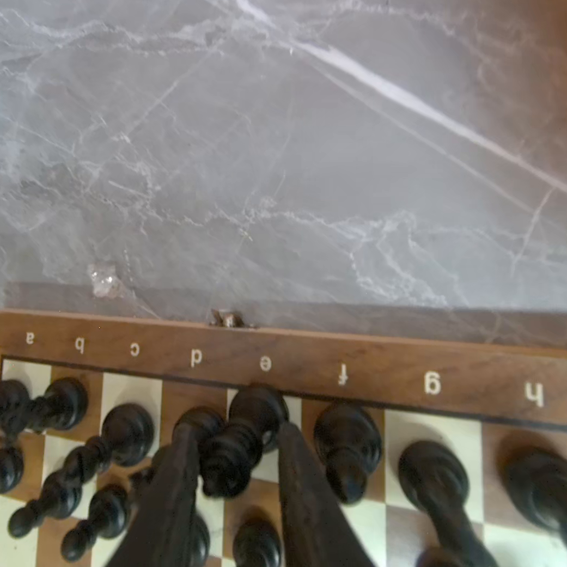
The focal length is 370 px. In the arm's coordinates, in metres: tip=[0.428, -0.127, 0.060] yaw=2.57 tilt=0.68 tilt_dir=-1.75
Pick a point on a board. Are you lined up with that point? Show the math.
Board: pixel (293, 353)
Where the gripper would land if lowered straight down: (239, 443)
Offset right in the picture ~ 0.011 m
Offset up in the picture ~ 0.019 m
Picture right, in the arm's axes = (cos(yaw), sin(yaw)) = (cos(2.57), sin(2.57)) = (-0.841, 0.541)
Picture up, in the arm's axes = (-sin(yaw), cos(yaw)) = (-0.541, -0.841)
Move = offset right * picture right + offset up * picture up = 0.011 * (-0.841, 0.541) + 0.019 * (-0.541, -0.841) = (-0.020, -0.010) m
New position = tip + move = (0.428, -0.127) + (-0.020, -0.010) = (0.408, -0.137) m
Length of the move = sqrt((-0.020)**2 + (-0.010)**2) = 0.022 m
Lined up (within 0.02 m)? 0.022 >= 0.02, so no
